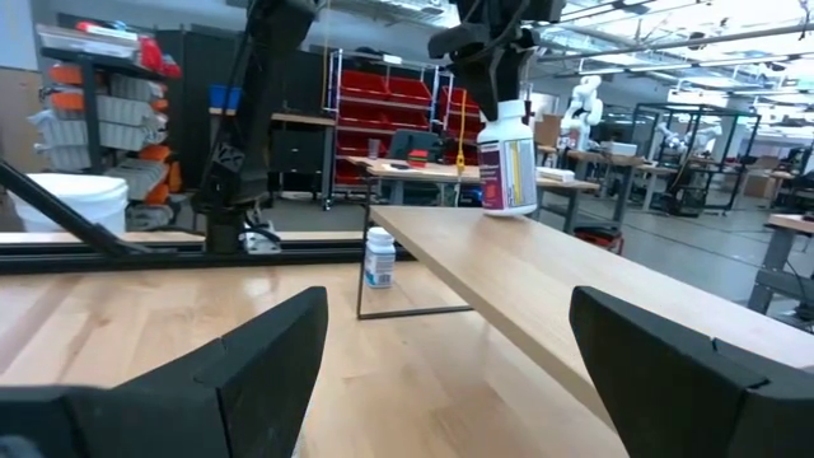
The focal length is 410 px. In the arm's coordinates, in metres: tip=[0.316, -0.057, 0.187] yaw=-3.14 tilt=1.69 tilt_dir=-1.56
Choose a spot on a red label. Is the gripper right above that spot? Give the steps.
Red label: pixel (505, 160)
Spot straight below the gripper: below the picture
Error right in the picture ≈ 0.100 m
Error up in the picture ≈ 0.377 m
Picture right, in the arm's axes = (cos(yaw), sin(yaw)) = (cos(-3.14), sin(-3.14)) = (-1.000, -0.002)
Picture up, in the arm's axes = (-sin(yaw), cos(yaw)) = (0.002, -1.000)
Move = error right × picture right + error up × picture up = 0.100 × (-1.000, -0.002) + 0.377 × (0.002, -1.000) = (-0.099, -0.377) m
New position = tip + move = (0.316, -0.057) + (-0.099, -0.377) = (0.217, -0.434) m
Distance to move = √((-0.099)² + (-0.377)²) = 0.390 m
Lined up (within 0.02 m)? 0.390 ≥ 0.02, so no
